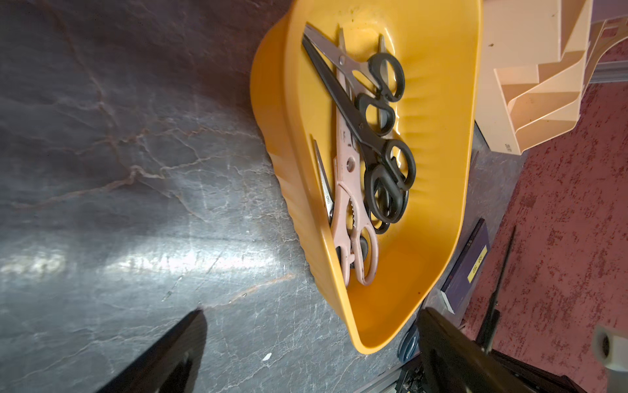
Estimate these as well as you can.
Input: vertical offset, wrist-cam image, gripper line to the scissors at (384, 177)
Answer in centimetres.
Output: 1.2 cm up.
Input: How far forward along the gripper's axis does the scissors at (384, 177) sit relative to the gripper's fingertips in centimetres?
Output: 11.9 cm in the pointing direction.
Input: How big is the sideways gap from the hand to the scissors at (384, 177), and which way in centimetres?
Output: From here, 6.5 cm right.
